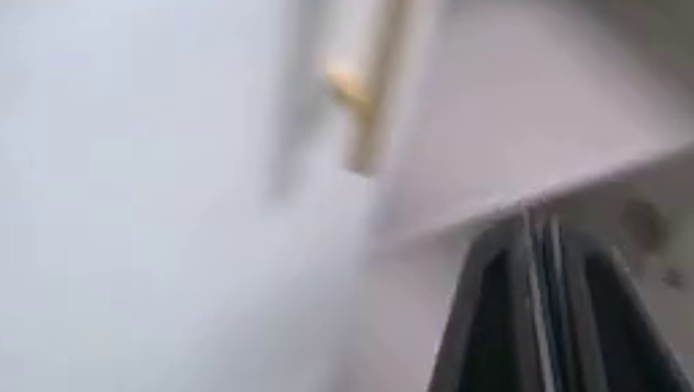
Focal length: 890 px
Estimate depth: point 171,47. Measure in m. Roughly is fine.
0.31 metres

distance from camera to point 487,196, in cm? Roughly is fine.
60 centimetres

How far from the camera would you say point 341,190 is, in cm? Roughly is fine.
44 centimetres

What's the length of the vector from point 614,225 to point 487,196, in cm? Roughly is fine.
32 centimetres

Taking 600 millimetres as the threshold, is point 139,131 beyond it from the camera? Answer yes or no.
no

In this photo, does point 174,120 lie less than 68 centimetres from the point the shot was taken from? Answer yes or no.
yes

